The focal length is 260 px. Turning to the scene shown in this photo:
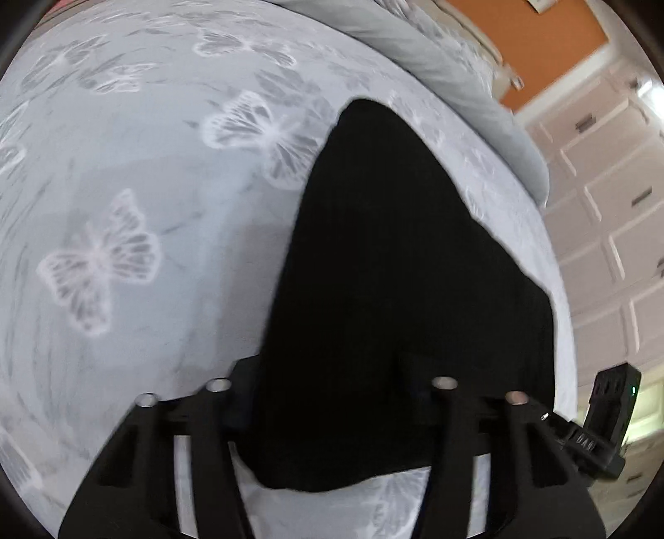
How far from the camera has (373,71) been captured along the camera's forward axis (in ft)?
1.278

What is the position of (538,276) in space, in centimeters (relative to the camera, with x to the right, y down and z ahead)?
(45.6, 1.5, 42.4)

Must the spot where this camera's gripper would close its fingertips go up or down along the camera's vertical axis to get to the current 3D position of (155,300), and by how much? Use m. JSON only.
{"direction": "up", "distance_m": 0.020}

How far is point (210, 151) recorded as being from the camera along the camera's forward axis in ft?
0.471

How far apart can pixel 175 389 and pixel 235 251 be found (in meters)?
0.077

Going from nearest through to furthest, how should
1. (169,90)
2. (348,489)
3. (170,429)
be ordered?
(170,429) → (348,489) → (169,90)

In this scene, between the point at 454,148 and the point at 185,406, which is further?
the point at 454,148

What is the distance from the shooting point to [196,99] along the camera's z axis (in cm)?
15.4

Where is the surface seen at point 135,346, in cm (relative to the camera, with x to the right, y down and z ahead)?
(-8.8, 3.5, 8.7)

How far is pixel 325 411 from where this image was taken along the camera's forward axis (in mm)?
98

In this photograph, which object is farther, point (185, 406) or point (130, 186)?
point (130, 186)

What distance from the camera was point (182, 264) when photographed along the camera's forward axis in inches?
4.43

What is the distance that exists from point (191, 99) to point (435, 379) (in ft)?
0.798

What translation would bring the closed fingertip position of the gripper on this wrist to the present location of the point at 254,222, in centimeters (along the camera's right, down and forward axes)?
(-4.4, -6.2, 1.2)

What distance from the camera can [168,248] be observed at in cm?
11.1

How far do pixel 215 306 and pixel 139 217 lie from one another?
2.57 inches

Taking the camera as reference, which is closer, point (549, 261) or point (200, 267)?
point (200, 267)

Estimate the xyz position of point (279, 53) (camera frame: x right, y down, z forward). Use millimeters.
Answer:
(-68, -294, 250)

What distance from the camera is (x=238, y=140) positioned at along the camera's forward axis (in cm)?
15.9

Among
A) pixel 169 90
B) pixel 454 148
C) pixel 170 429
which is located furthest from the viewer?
pixel 454 148

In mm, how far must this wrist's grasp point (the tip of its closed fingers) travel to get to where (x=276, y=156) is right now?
129

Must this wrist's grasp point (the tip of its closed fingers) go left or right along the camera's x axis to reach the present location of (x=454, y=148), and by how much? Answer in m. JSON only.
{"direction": "right", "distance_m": 0.235}

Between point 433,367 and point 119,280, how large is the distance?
0.476ft

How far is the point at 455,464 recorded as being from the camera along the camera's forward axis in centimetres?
4.2

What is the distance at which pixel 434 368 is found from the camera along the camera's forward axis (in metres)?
0.089

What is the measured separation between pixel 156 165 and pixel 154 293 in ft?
0.267

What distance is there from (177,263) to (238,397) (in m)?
0.075
